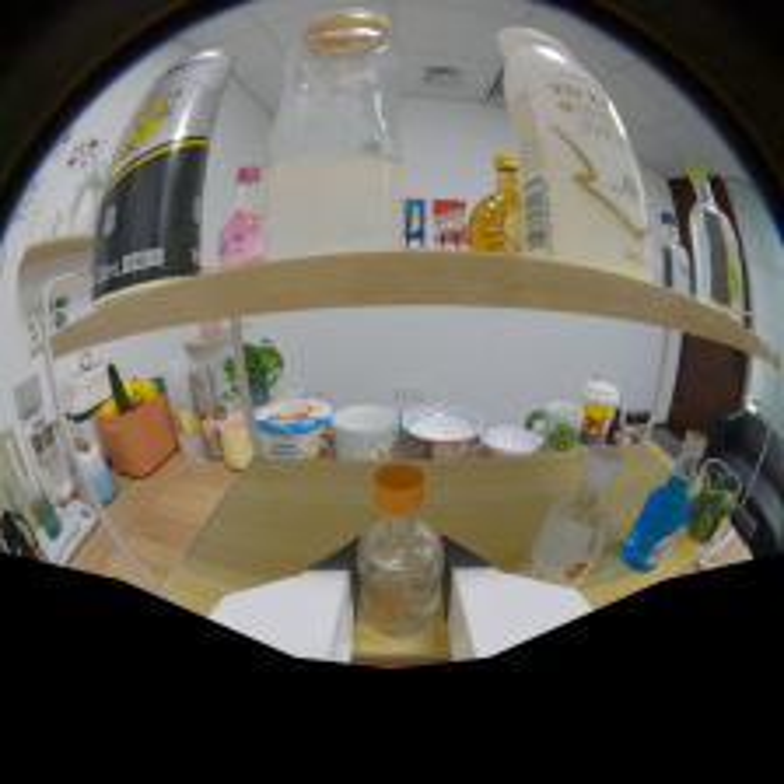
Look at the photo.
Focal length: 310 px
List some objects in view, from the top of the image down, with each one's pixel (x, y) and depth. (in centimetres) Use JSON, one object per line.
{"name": "yellow glass bottle", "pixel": [495, 225], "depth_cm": 16.4}
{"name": "pink bottle", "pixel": [243, 236], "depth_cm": 16.8}
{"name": "green potted plant", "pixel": [264, 365], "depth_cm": 123.3}
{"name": "white plastic bottle", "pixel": [176, 376], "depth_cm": 51.2}
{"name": "white bowl", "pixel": [439, 428], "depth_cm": 56.0}
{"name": "white bowl", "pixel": [362, 432], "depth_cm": 49.2}
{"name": "white bowl", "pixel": [509, 439], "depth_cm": 57.1}
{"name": "clear glass bottle", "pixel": [575, 530], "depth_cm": 11.1}

